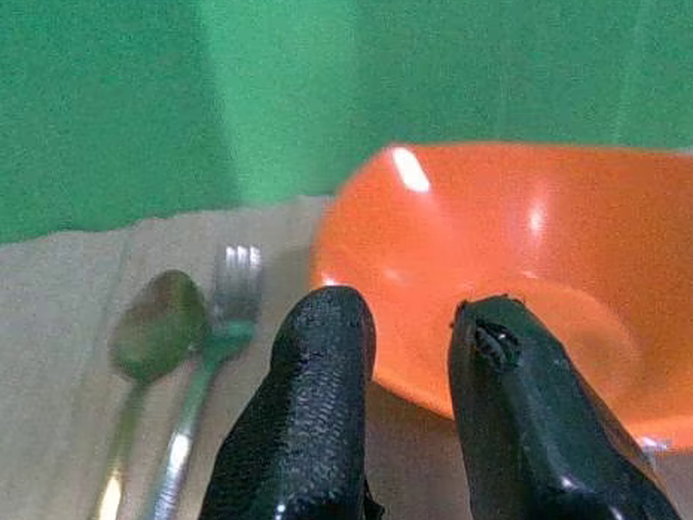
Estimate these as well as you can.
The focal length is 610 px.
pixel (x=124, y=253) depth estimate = 368 millimeters
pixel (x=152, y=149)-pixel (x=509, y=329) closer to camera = Pixel (x=509, y=329)
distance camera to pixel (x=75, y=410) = 264 millimeters
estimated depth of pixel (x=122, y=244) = 376 millimeters
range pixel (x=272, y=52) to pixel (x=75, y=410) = 210 millimeters
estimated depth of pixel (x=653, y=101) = 382 millimeters
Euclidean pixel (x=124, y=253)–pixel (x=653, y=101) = 347 millimeters
